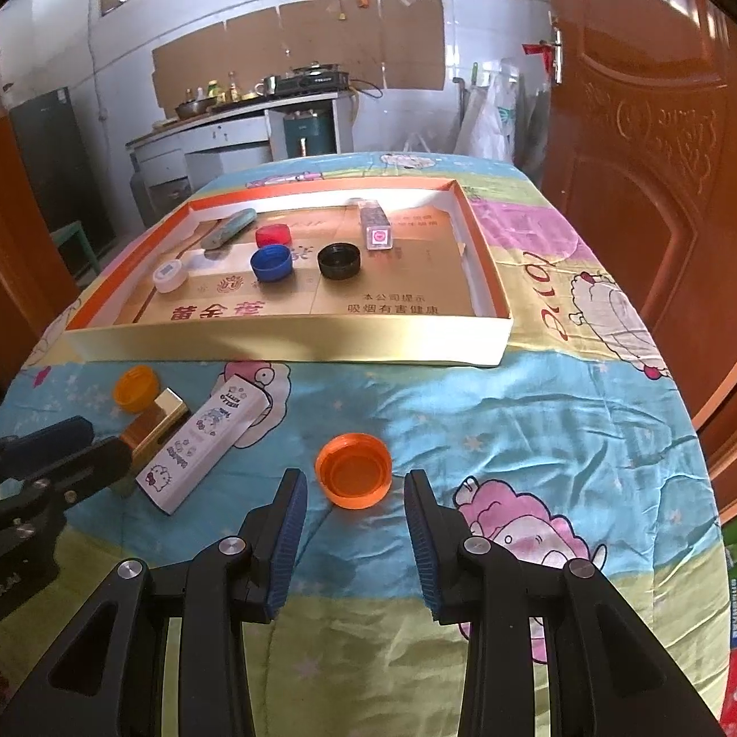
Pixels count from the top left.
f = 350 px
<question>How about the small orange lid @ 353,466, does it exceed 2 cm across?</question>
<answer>Yes.</answer>
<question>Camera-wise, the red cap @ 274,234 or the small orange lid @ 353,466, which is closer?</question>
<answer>The small orange lid is nearer.</answer>
